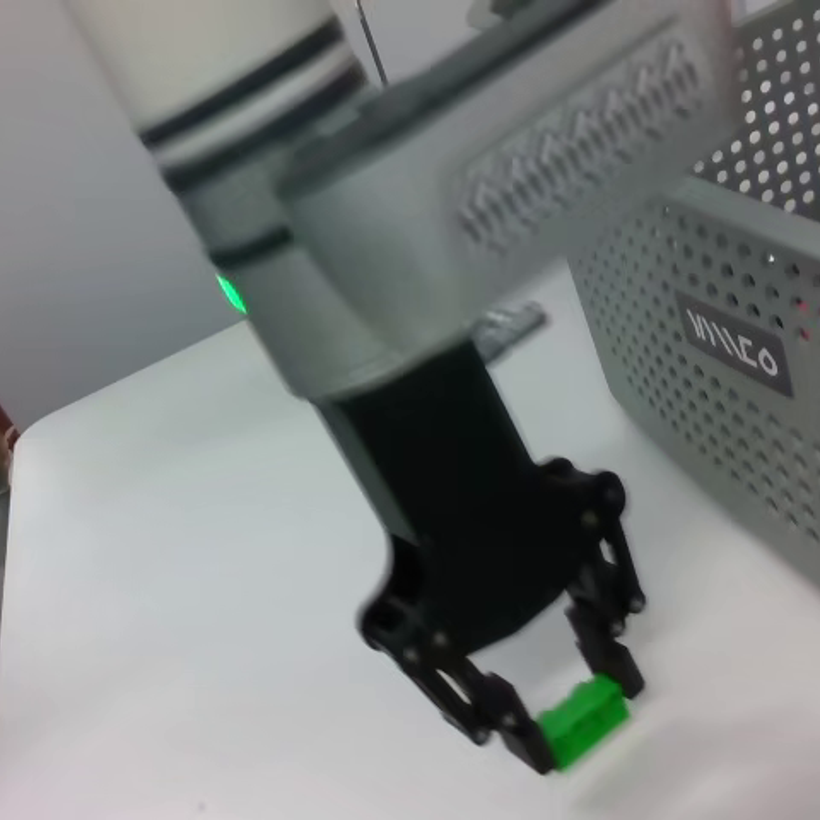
[request] The small green block length? I need it in inches. Round it.
[reply] 1 inch
[request] Looking at this photo, what's the depth of the small green block? I need it in inches. Round it.
[reply] 13 inches
